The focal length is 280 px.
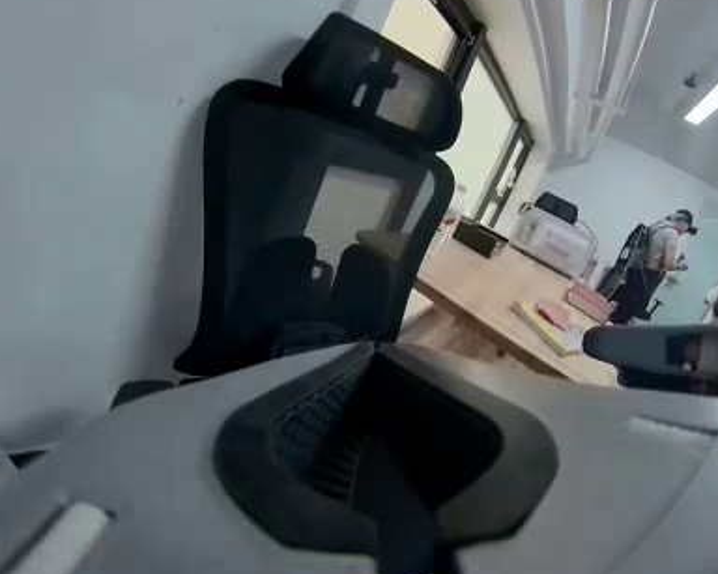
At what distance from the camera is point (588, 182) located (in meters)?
3.230

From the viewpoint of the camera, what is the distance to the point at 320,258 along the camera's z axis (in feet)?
1.756

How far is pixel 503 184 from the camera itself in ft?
9.664

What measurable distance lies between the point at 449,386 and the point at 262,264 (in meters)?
0.453

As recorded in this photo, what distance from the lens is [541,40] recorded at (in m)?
1.026

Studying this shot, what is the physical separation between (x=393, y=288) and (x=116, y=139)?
0.586 m

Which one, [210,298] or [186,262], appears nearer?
[210,298]

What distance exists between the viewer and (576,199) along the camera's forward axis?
338.3cm

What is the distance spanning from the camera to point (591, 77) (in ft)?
3.944

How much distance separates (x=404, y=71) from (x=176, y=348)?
30.08 inches

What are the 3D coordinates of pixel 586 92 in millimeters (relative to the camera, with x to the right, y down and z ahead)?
(1772, -1378, 1432)

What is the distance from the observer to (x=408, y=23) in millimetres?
782

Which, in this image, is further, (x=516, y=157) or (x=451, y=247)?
(x=516, y=157)

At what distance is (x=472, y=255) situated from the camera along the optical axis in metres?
1.000

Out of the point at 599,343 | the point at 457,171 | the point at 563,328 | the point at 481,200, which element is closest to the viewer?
the point at 599,343

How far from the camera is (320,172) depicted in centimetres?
46.9

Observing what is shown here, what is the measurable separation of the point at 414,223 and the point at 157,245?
1.694ft

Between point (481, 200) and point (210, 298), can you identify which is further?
point (481, 200)

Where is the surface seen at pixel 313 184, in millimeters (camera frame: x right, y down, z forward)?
(-83, -178, 471)

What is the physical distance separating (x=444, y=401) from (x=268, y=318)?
49.1 centimetres

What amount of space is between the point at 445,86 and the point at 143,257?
2.154 feet

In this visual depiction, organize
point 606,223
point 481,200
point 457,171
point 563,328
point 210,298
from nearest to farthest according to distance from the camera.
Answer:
point 210,298 < point 563,328 < point 457,171 < point 481,200 < point 606,223

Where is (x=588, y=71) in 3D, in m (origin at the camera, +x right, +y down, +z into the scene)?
(1.537, -1.313, 1.158)
